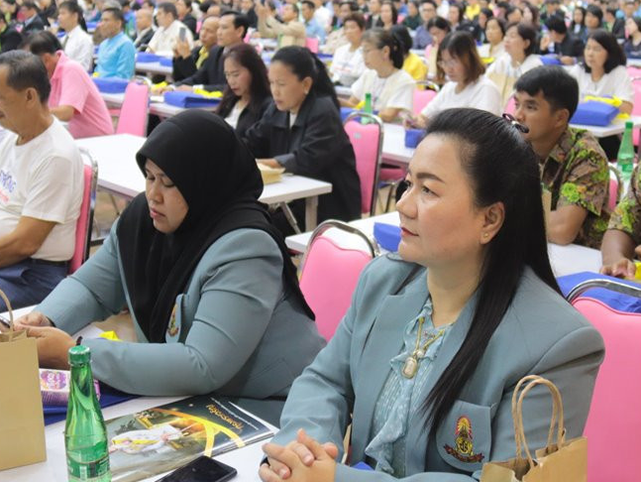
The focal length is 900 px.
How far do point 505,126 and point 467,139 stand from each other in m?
0.08

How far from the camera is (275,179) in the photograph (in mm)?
4034

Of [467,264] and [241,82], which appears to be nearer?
[467,264]

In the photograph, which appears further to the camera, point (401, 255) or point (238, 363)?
point (238, 363)

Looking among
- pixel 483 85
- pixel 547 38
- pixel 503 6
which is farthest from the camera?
pixel 503 6

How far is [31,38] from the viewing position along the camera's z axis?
5465 mm

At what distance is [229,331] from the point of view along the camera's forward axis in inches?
75.0

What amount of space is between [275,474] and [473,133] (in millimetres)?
651

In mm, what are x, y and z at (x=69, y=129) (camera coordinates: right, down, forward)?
(-1551, -690, 5517)

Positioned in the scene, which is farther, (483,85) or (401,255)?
(483,85)

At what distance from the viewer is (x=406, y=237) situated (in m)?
1.57

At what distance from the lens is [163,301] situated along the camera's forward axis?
6.81ft

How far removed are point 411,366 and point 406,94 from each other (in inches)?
178

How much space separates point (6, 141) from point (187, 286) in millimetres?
1822

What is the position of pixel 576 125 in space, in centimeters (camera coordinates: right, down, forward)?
(157, -71, 555)

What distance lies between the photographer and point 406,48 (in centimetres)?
754

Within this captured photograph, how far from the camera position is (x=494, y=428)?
1479 mm

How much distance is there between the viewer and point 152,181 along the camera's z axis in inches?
80.4

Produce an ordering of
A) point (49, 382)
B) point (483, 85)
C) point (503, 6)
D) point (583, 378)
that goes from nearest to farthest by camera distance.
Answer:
1. point (583, 378)
2. point (49, 382)
3. point (483, 85)
4. point (503, 6)

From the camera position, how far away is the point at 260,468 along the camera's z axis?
1.48 meters

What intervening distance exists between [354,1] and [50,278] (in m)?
15.1

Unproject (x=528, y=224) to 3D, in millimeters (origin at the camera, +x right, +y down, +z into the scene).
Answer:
(356, -28, 1545)

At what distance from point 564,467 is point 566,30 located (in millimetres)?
10272
